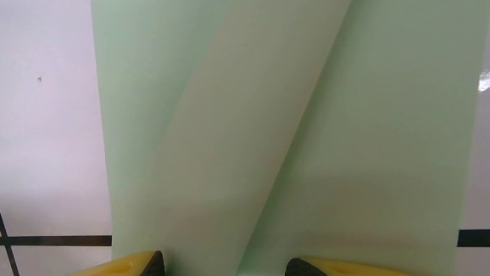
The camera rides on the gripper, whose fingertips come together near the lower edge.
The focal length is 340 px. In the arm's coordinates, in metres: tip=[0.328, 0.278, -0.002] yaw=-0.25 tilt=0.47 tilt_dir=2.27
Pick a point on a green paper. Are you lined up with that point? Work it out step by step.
Green paper: at (369, 188)
Going straight down, the gripper lands at: (234, 266)
Offset right in the picture ~ 0.034 m
Offset up in the picture ~ 0.029 m
Picture right, in the arm's axes = (cos(yaw), sin(yaw)) = (cos(-0.25), sin(-0.25)) = (0.969, -0.247)
Picture up, in the arm's axes = (-sin(yaw), cos(yaw)) = (0.247, 0.969)
Move = offset right * picture right + offset up * picture up = 0.034 * (0.969, -0.247) + 0.029 * (0.247, 0.969) = (0.040, 0.020) m
Target = tip + move = (0.328, 0.278) + (0.040, 0.020) = (0.368, 0.298) m
Distance to move = sqrt(0.040**2 + 0.020**2) = 0.045 m
Lined up (within 0.02 m)? 0.045 >= 0.02, so no
